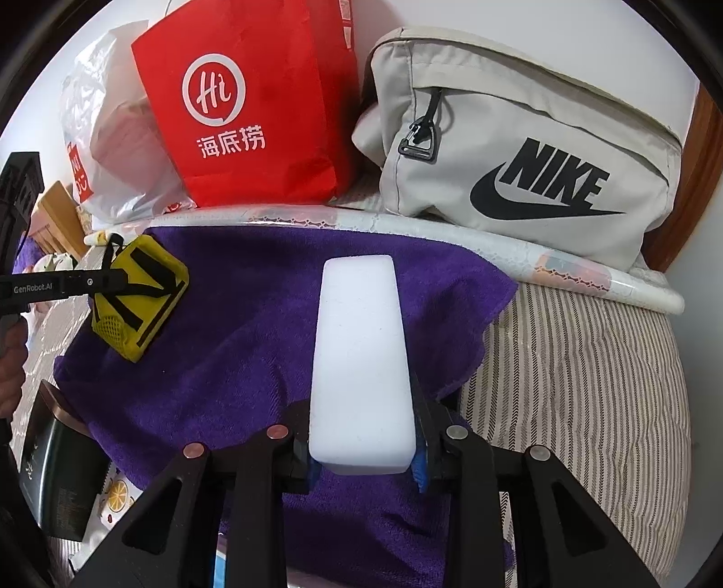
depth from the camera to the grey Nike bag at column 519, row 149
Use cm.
16.3 cm, roughly.
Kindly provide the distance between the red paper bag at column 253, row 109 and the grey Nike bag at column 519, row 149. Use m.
0.234 m or so.
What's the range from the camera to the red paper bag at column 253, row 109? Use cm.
About 20.9 cm.
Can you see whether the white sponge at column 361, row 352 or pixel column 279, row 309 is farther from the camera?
That's pixel column 279, row 309.
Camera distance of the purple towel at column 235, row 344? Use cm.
Depth: 18.7 cm.
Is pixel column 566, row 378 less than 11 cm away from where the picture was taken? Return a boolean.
False
